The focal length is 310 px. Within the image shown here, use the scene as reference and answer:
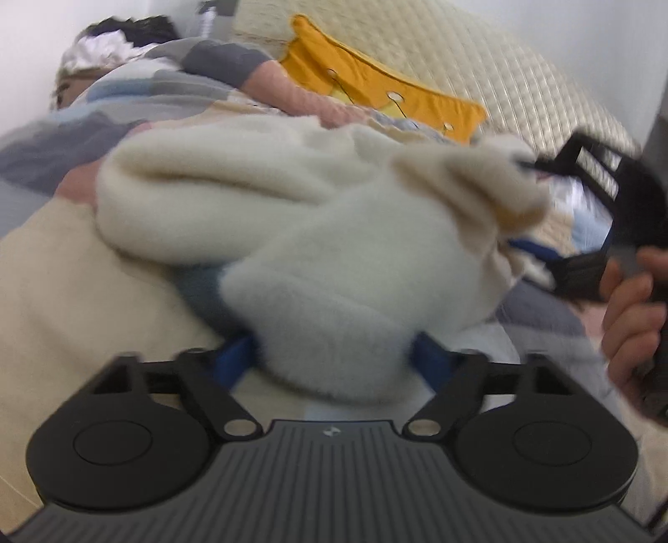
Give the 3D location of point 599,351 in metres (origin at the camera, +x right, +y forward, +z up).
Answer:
(0.308, 0.263, -0.104)

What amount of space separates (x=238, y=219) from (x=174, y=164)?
0.065 metres

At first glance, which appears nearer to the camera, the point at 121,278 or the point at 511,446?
the point at 511,446

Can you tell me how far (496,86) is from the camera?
0.890 m

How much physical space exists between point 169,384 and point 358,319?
0.284 feet

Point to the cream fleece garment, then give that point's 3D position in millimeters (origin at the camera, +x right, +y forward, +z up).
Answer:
(292, 200), at (-28, 194, 38)

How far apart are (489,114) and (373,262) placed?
1077 mm

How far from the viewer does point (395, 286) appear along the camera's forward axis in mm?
165

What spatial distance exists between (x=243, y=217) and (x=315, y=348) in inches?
3.35

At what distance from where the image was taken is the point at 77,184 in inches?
7.90

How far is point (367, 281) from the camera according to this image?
16.0 centimetres

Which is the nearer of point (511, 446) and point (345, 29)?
point (511, 446)

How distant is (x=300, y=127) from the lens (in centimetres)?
32.2

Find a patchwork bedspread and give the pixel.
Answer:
(50,250)

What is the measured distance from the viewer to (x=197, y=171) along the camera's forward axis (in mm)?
184

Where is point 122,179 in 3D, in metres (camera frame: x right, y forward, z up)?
(-0.142, 0.169, 0.054)

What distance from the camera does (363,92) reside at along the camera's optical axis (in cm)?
74.7

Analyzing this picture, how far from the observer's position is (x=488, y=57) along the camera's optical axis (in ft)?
2.754

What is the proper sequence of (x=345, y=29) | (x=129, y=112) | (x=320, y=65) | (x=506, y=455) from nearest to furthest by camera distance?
1. (x=506, y=455)
2. (x=129, y=112)
3. (x=320, y=65)
4. (x=345, y=29)
